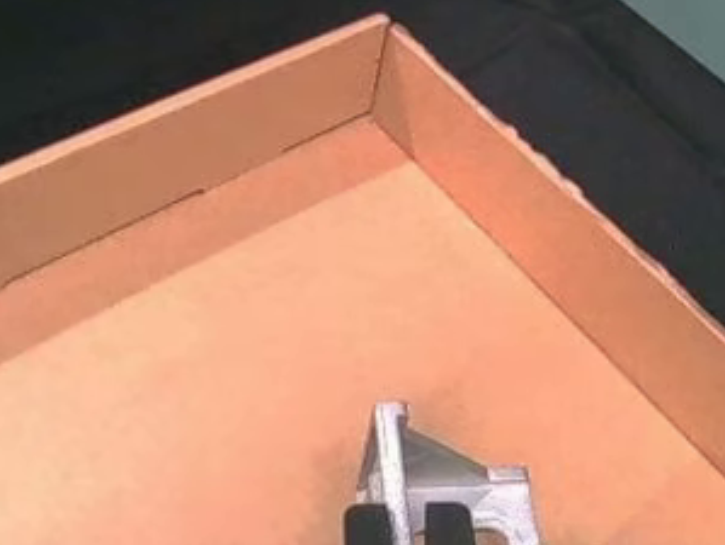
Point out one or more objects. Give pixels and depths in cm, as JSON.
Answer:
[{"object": "angle iron", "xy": [461, 495], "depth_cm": 16.0}, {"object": "box floor", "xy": [98, 461], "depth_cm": 23.5}]

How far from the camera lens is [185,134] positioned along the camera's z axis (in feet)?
0.860

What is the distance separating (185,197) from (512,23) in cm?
15.1

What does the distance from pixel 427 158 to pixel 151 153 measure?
0.090 m

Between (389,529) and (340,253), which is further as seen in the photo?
(340,253)

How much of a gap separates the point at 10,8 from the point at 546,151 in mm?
191

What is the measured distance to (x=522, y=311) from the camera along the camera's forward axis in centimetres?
28.3

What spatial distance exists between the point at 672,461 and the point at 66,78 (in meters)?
0.218

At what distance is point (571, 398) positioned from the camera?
269 mm

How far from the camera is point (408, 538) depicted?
0.155 m

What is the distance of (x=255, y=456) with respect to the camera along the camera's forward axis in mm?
243

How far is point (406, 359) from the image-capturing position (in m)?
0.267

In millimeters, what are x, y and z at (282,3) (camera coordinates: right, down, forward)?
(-29, -99, 345)

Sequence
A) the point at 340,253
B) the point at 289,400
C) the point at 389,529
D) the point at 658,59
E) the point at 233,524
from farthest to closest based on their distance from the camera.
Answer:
1. the point at 658,59
2. the point at 340,253
3. the point at 289,400
4. the point at 233,524
5. the point at 389,529

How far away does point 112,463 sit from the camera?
235mm

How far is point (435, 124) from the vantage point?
0.291 meters

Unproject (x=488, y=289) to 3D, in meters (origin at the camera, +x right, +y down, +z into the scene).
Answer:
(0.037, 0.005, 0.285)
